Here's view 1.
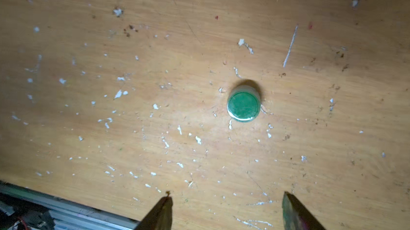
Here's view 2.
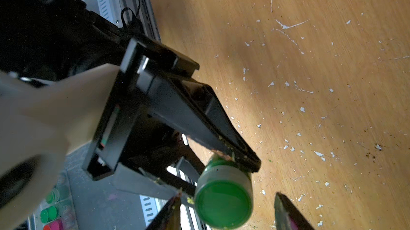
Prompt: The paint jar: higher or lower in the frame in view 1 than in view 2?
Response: higher

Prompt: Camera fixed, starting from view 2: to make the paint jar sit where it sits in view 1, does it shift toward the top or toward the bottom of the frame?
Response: toward the top

